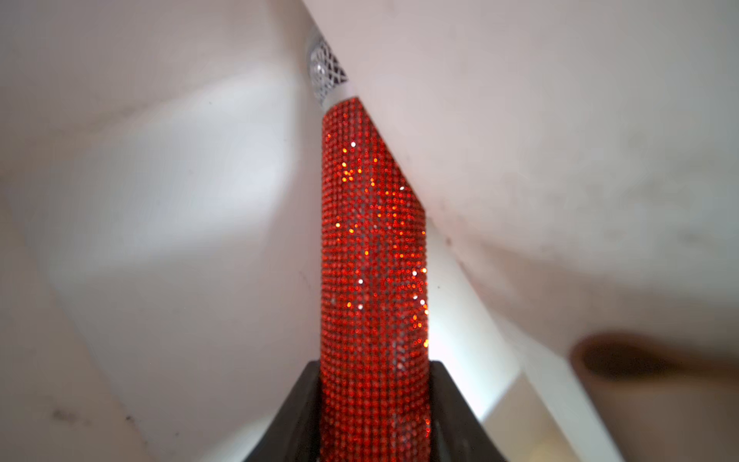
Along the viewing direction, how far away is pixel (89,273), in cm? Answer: 9.5 cm
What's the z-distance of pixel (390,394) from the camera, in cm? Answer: 6.4 cm
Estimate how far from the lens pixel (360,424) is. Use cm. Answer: 6.3 cm
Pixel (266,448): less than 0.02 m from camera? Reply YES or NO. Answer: NO
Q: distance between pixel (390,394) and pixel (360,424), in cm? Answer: 1.0 cm
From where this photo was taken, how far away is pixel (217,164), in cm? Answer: 10.8 cm
